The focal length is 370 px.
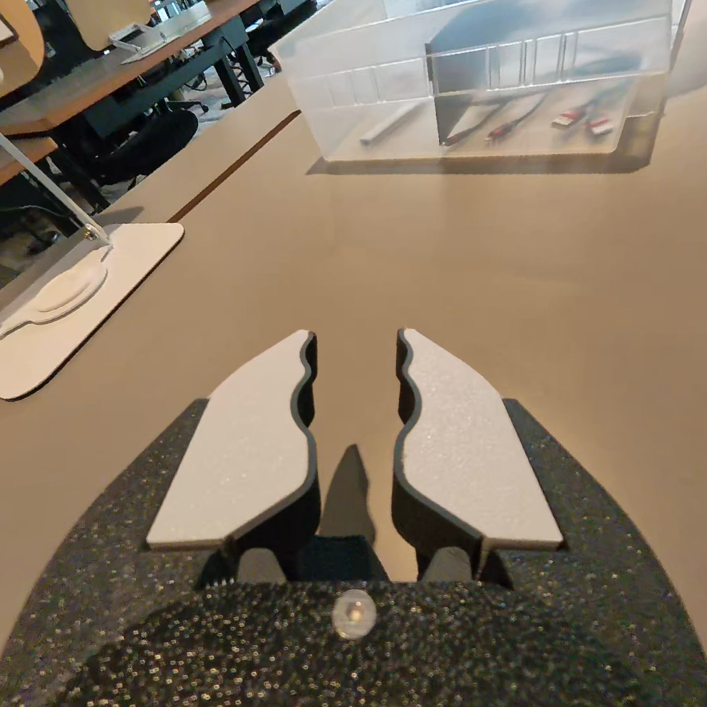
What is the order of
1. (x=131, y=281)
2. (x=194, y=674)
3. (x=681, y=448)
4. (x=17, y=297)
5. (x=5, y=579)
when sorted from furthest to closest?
(x=17, y=297) > (x=131, y=281) > (x=5, y=579) > (x=681, y=448) > (x=194, y=674)

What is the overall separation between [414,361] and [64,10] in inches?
109.40

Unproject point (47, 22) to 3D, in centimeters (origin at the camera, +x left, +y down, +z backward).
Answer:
(140.9, -152.1, -177.2)

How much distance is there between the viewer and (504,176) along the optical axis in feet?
0.96

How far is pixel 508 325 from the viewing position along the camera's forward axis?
0.20 meters

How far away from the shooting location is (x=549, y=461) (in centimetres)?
7.5

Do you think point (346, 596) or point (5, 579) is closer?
point (346, 596)

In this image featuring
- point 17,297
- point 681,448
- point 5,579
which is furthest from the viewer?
point 17,297

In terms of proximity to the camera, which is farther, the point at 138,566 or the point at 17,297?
the point at 17,297

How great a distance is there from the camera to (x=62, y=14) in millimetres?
1798

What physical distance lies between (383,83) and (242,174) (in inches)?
8.27

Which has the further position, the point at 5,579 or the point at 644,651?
the point at 5,579

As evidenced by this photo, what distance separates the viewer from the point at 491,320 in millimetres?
210

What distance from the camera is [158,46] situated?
1501mm

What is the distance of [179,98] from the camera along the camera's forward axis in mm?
4022

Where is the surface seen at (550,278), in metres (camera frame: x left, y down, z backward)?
(-0.116, -0.044, -0.217)

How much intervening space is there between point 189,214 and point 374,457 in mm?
374

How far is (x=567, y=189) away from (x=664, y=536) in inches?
8.96

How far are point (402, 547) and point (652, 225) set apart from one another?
0.762 feet

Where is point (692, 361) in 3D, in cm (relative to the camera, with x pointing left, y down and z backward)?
(-15.3, 0.4, -16.4)

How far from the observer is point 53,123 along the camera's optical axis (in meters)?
1.28

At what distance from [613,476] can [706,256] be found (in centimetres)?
14.0

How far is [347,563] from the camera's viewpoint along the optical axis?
0.15 m
